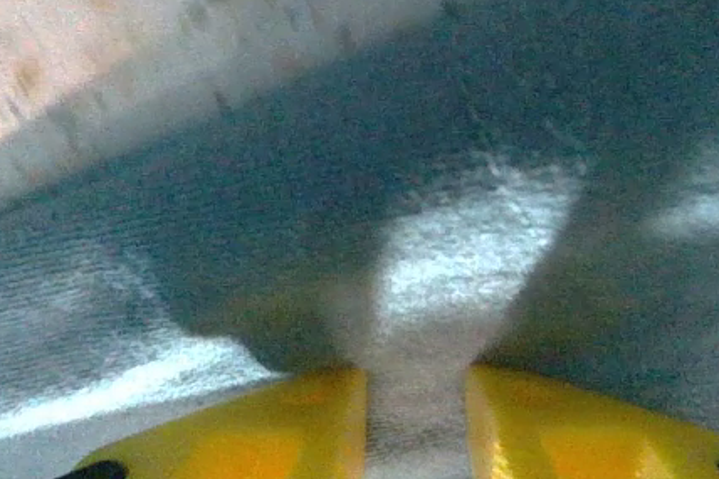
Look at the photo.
In the wrist view, the vertical jog that puts the tool tip in line with the cloth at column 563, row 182 is 38 mm up.
The camera sees the cloth at a depth of 70 mm.
I need to move sideways to line up with the cloth, and the move is 15 mm to the right.
